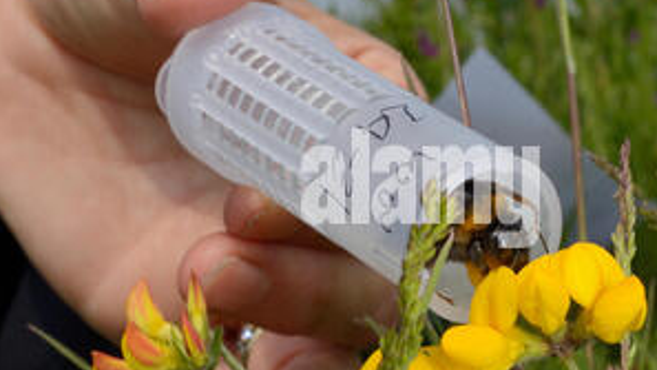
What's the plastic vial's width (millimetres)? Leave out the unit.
26
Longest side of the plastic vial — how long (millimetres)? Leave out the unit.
70
